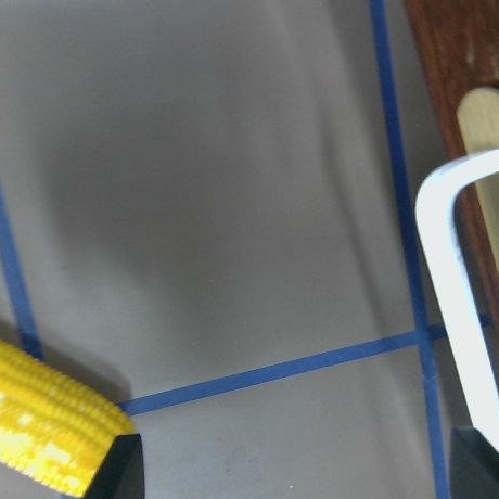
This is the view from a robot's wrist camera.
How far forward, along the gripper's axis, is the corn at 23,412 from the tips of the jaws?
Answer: 0.086 m.
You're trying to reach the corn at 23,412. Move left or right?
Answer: Left.
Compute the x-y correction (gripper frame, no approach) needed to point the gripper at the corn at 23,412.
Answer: 0.128 m to the left and 0.027 m down.
